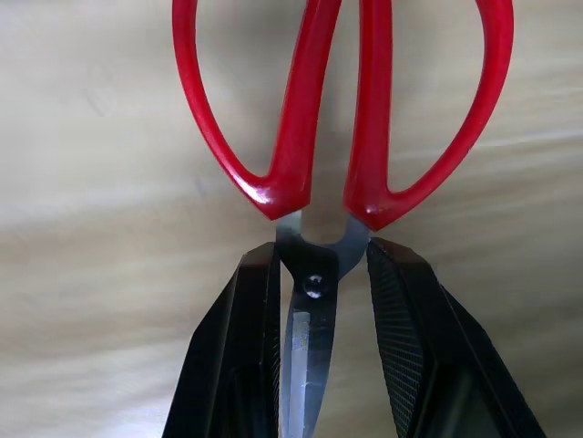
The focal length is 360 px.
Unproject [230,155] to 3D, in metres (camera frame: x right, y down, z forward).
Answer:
(-0.015, -0.017, 0.094)

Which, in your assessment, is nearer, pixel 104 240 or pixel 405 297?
pixel 405 297

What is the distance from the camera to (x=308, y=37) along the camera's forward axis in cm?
8.3

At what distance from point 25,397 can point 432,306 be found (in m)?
0.14

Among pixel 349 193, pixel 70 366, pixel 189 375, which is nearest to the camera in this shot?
pixel 189 375

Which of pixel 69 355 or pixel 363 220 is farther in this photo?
pixel 69 355

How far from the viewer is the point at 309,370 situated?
0.316 ft

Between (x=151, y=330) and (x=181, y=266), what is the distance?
2.6 centimetres

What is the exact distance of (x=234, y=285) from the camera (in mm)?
75

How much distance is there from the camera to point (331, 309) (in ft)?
0.31

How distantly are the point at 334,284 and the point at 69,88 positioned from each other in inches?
5.28

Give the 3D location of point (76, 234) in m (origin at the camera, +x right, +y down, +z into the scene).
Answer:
(-0.082, 0.005, 0.138)

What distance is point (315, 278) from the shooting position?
9.3 cm

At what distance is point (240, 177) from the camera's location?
8.8 centimetres

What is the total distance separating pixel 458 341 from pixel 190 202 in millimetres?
113

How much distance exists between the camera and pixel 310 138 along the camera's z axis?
3.28 inches

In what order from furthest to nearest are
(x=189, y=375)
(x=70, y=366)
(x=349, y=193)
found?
(x=70, y=366)
(x=349, y=193)
(x=189, y=375)

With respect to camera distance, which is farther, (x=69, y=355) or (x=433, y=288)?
(x=69, y=355)

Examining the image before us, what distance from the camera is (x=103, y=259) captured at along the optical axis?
0.453ft

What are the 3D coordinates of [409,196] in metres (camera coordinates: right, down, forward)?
(0.031, -0.007, 0.094)

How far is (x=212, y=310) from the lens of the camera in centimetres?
7.2

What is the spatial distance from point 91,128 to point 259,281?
0.11 m

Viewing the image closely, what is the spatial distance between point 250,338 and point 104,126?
122 mm
